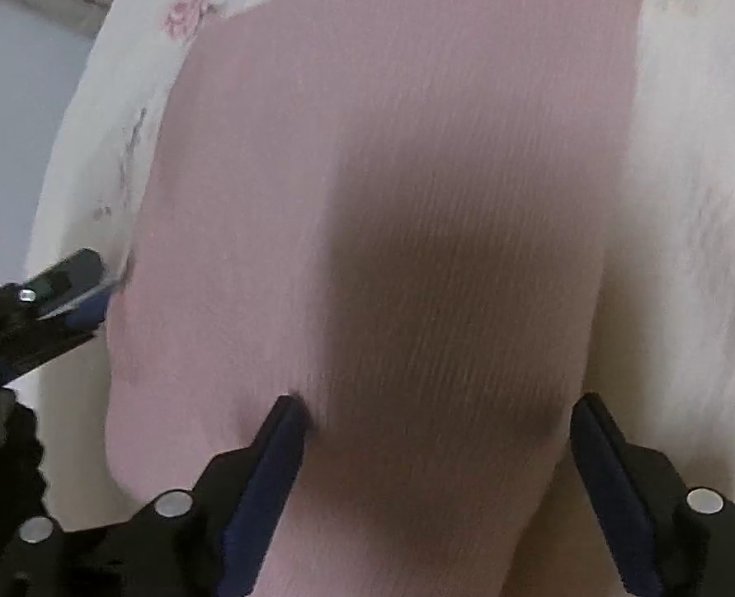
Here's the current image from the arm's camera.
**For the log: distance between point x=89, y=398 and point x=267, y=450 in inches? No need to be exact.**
15 inches

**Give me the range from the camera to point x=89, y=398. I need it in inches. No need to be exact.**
15 inches

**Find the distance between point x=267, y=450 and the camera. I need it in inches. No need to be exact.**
4 inches

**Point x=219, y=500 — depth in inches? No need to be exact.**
3 inches

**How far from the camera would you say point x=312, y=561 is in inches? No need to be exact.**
5 inches

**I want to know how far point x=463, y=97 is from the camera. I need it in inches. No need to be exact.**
4 inches

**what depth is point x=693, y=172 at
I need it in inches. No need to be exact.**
5 inches

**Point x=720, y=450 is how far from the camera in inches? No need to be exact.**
4 inches

